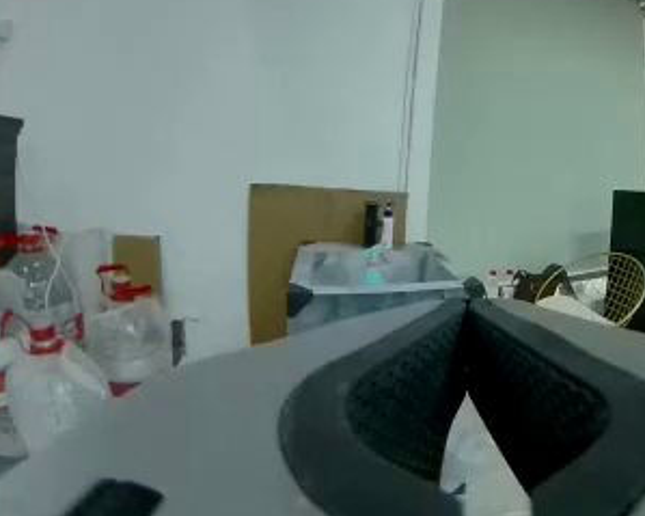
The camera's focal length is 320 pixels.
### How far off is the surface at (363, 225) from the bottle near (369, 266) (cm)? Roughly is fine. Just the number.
31

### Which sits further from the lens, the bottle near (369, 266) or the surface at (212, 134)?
surface at (212, 134)

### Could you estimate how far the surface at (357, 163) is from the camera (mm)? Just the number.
1281

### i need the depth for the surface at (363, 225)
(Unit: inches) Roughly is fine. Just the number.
52

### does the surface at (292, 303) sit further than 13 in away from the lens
yes

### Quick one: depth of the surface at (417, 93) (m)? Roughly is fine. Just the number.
1.18

